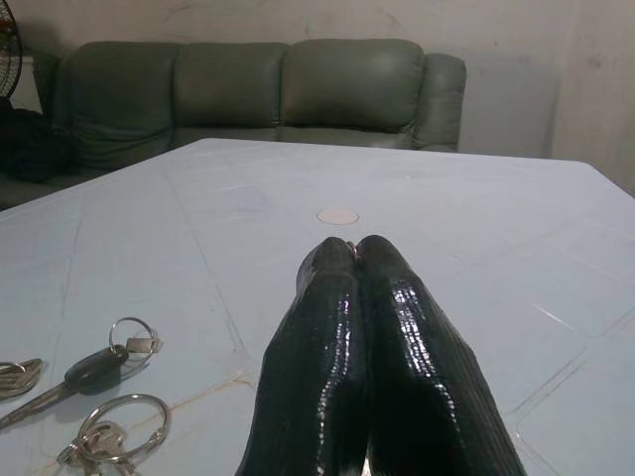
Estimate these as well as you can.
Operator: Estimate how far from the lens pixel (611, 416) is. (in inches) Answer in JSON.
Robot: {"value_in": 8.7}
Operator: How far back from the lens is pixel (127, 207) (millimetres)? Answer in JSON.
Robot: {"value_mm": 499}
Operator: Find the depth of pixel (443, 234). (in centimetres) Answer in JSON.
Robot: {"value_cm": 43.8}
